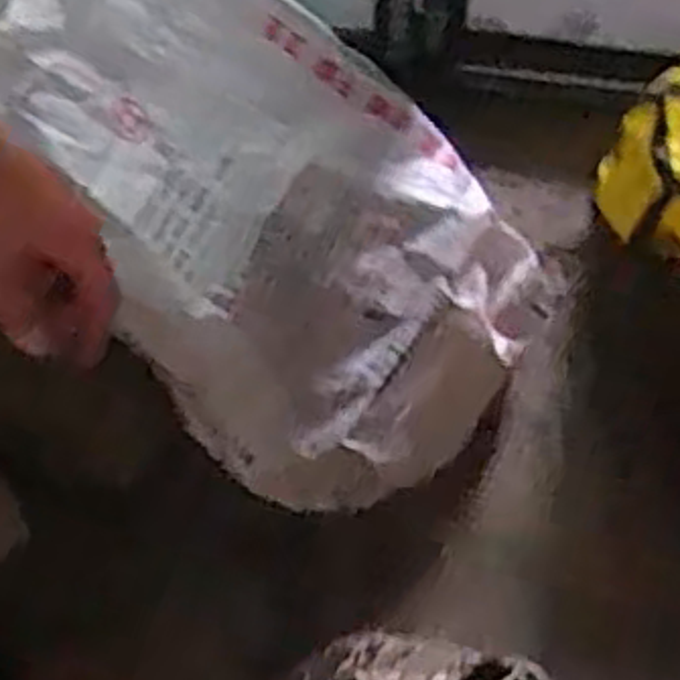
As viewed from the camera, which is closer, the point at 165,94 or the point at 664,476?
the point at 165,94

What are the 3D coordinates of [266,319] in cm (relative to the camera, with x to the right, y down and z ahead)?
(-6.5, -1.8, 102.9)

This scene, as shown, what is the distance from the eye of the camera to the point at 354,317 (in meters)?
1.077

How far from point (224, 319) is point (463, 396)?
0.262 metres

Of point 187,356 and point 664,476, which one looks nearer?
point 187,356

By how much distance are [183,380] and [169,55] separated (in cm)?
30.4

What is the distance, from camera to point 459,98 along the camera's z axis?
49.88 inches

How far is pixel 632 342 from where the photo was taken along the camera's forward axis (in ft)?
4.140

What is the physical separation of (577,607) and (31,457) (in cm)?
59.1

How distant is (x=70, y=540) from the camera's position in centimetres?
114.4

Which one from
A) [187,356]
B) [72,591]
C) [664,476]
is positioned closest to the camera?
[187,356]

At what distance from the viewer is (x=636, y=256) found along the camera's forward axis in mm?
1242

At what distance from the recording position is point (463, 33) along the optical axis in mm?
1227

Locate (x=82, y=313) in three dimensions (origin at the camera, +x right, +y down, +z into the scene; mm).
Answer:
(-109, -11, 493)

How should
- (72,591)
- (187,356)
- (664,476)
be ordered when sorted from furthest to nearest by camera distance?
(664,476) → (72,591) → (187,356)

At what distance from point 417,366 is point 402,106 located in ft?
0.843

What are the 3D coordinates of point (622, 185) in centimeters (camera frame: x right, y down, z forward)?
(29.8, -16.3, 121.0)

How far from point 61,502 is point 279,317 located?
11.87 inches

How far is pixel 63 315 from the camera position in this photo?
19.15 inches

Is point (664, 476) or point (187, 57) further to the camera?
point (664, 476)

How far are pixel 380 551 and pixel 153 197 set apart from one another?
17.86 inches

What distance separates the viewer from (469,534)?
1.255 meters

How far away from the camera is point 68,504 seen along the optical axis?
1.150m
